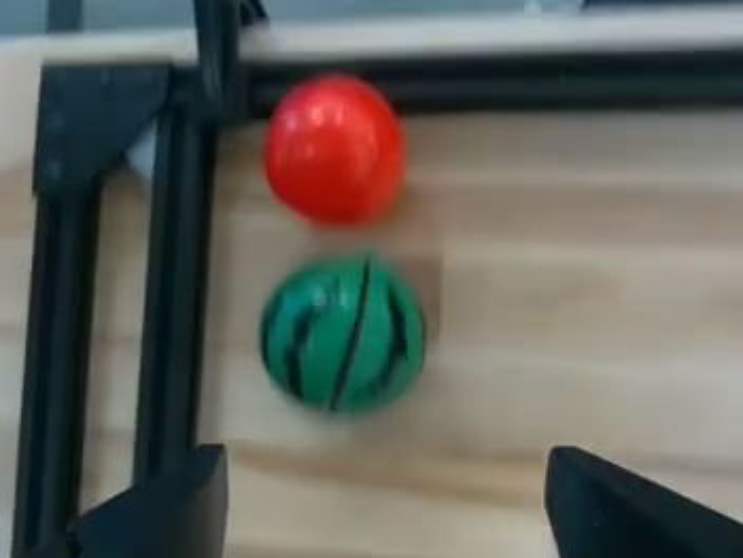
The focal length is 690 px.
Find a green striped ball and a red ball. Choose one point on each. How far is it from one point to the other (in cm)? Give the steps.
Green striped ball: at (347, 338), depth ≈ 23.5 cm
Red ball: at (336, 147), depth ≈ 25.3 cm
Offset in the image plane ≈ 7.1 cm
Depth offset = 25.3 − 23.5 = 1.8 cm
Total distance = √(offset in the image plane² + depth offset²) = √(7.1² + 1.8²) = 7.3 cm
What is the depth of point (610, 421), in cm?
27.0
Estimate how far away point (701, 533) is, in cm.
7.4
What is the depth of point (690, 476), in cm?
26.3
